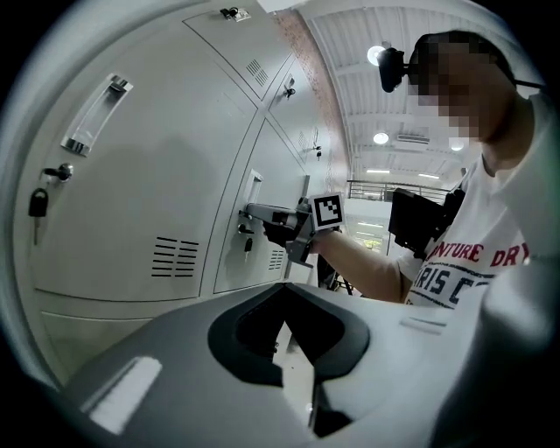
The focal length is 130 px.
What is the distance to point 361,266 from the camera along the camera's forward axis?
0.23m

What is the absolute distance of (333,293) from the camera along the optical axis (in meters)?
0.08

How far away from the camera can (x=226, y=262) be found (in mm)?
250

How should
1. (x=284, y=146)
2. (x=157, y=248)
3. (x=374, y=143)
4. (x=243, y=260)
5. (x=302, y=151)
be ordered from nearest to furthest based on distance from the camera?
(x=157, y=248), (x=243, y=260), (x=284, y=146), (x=302, y=151), (x=374, y=143)

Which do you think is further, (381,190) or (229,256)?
(381,190)

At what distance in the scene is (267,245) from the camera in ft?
1.19

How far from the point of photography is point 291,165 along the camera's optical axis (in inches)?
16.48

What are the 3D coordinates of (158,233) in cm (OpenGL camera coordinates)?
(-16.6, -1.5, -14.3)

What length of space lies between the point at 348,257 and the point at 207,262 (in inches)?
10.62

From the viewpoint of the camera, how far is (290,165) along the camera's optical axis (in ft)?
1.34

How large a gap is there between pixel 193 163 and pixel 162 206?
0.08m

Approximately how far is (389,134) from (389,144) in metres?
0.51

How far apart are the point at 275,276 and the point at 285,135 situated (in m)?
0.46

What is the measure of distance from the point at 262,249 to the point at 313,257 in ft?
1.52

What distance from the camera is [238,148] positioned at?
0.775ft

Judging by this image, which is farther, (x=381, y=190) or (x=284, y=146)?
(x=381, y=190)

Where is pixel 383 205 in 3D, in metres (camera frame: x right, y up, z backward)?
(3.698, 0.623, -4.005)

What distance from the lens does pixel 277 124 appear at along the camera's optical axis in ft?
1.07

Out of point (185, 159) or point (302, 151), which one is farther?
point (302, 151)

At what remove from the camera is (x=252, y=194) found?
0.951 feet

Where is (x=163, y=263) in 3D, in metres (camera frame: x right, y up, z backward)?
(-0.168, -0.060, -0.149)

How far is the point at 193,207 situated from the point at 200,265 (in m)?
0.10

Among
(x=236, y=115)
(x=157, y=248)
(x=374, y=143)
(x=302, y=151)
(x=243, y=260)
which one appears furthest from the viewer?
(x=374, y=143)
